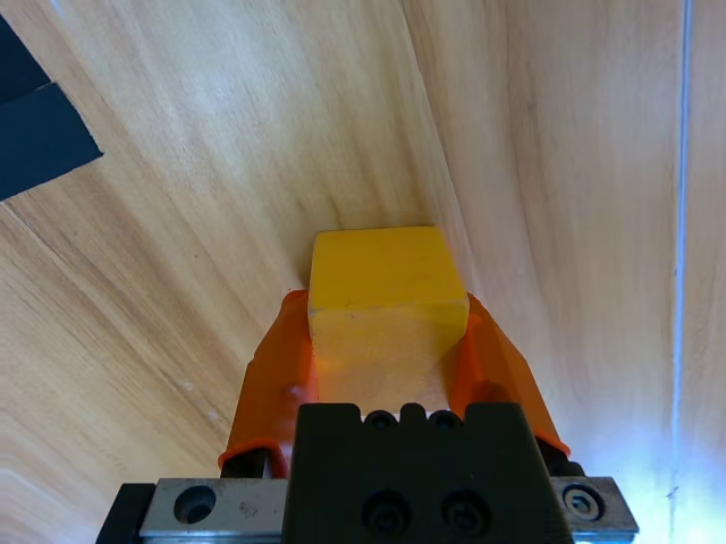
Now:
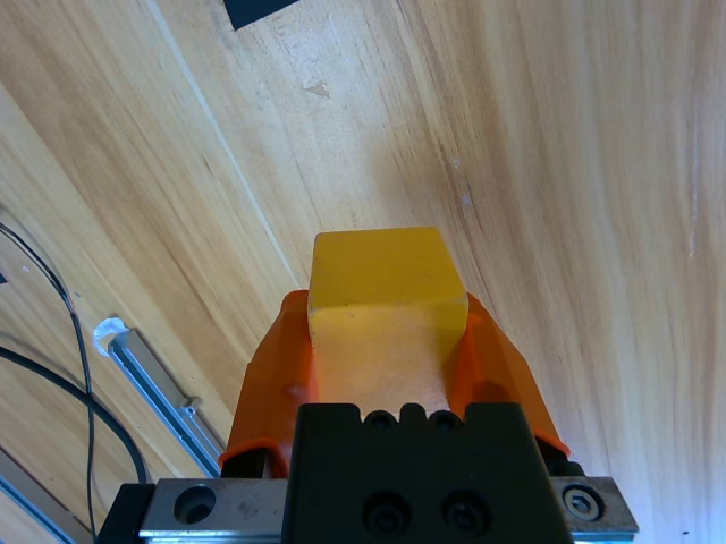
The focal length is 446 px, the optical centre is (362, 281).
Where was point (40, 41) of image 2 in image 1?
out of view
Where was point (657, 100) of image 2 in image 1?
hidden
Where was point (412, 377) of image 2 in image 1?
moved
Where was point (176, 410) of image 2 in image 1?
out of view
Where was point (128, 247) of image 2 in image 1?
out of view
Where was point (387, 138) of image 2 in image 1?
[95, 369]
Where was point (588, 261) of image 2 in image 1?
hidden
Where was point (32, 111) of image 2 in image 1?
out of view
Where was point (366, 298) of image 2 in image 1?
moved
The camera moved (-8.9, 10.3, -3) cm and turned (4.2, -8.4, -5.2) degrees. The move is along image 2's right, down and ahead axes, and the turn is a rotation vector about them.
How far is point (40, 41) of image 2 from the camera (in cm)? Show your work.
Match in image 1: out of view, so can't triangulate
Depth ≈ 20.0 cm
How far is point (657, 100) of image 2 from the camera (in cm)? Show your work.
Match in image 1: hidden, so can't triangulate
Depth ≈ 18.3 cm
